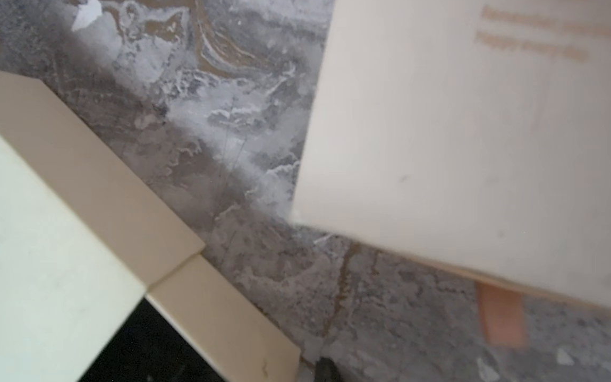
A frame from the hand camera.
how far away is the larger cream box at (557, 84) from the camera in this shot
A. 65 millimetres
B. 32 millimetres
A. 65 millimetres
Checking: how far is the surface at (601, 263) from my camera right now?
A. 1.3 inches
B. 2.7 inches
B. 2.7 inches
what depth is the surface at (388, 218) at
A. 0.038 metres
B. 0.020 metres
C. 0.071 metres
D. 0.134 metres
C. 0.071 metres
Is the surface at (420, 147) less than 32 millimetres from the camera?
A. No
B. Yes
A. No
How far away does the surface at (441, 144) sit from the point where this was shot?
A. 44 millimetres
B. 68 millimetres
B. 68 millimetres
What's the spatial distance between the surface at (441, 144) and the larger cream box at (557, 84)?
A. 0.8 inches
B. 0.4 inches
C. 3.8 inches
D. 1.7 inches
A. 0.8 inches
